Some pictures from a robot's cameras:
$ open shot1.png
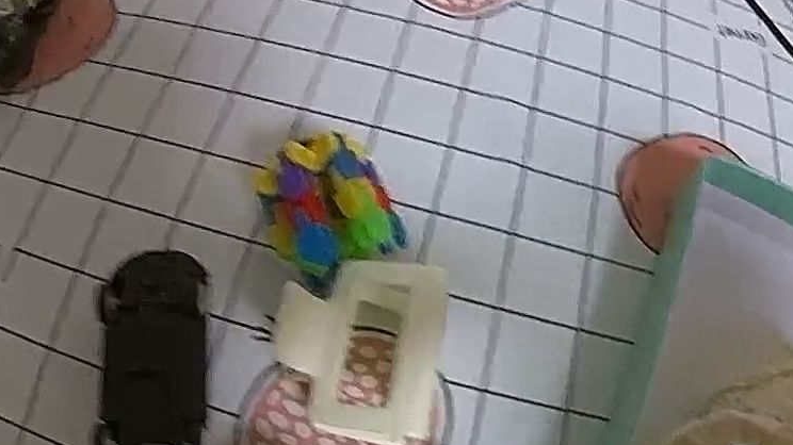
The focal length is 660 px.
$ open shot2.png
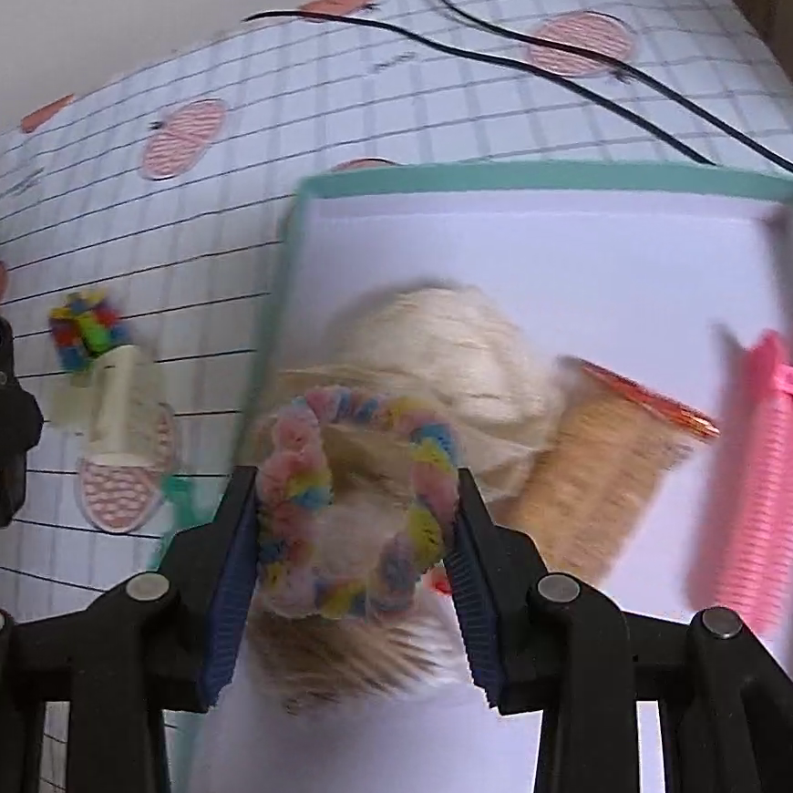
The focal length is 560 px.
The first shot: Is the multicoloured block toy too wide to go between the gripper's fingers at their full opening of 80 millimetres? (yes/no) no
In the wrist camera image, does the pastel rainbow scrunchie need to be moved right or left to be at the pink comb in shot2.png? right
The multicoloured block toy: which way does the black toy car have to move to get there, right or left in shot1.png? right
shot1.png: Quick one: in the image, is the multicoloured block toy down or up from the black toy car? up
